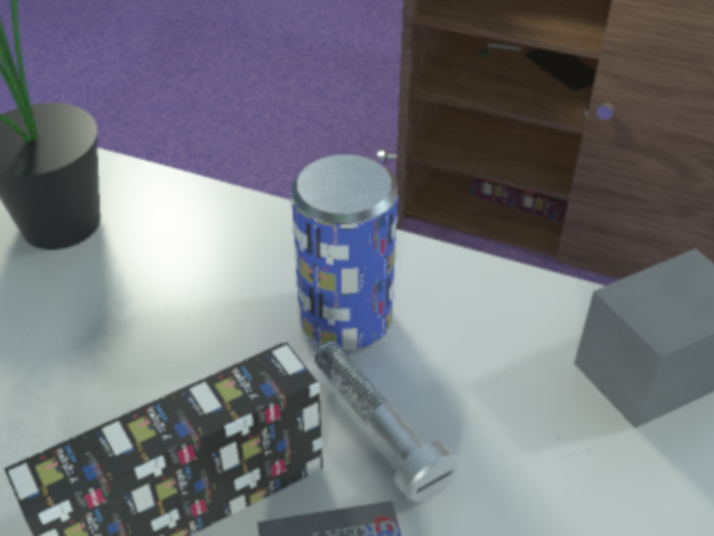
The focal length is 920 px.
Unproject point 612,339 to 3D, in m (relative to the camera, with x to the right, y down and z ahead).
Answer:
(0.157, 0.044, 0.577)

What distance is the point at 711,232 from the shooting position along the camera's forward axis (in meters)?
1.621

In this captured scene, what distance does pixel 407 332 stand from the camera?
64.6 cm

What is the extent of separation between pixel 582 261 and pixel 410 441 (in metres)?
1.293

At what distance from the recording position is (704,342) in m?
0.555

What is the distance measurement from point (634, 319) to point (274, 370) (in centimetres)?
21.9

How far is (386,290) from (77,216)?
0.254 meters

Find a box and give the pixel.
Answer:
[170,467]

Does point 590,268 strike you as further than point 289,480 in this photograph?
Yes

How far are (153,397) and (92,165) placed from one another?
0.627ft

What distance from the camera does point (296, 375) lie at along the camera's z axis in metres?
0.508

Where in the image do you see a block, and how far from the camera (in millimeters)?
[667,336], 552 millimeters

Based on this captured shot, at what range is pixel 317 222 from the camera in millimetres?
554

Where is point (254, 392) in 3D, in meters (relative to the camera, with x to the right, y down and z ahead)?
(-0.056, 0.068, 0.499)

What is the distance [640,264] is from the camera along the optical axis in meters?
1.723

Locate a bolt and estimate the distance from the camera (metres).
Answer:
(395,436), 0.547 metres

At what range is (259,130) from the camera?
2.128 m

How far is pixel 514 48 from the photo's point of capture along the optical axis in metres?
1.787
